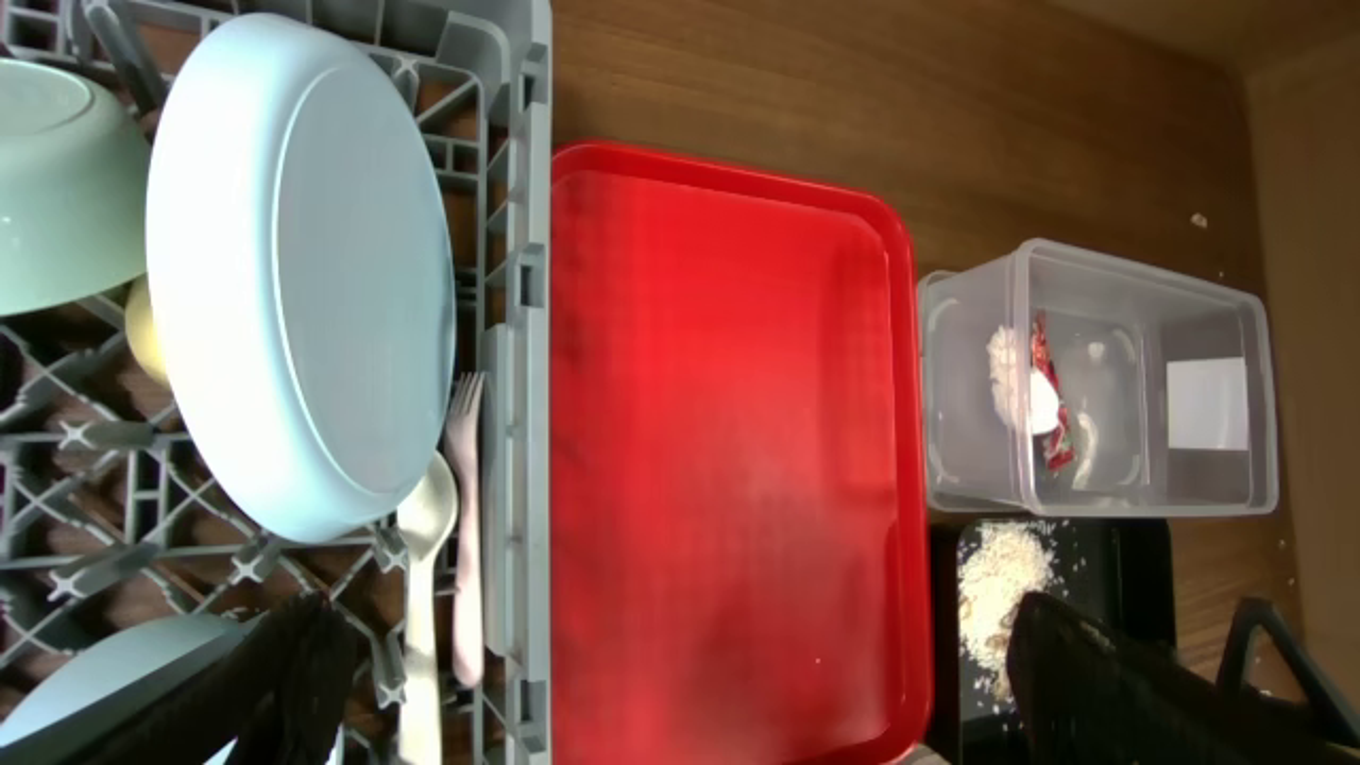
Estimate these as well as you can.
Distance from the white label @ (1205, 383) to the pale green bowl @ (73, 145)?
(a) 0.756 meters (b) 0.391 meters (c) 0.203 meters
a
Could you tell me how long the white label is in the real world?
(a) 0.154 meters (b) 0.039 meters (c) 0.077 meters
c
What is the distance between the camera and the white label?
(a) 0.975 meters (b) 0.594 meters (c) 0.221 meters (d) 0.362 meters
b
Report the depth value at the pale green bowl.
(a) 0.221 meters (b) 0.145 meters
a
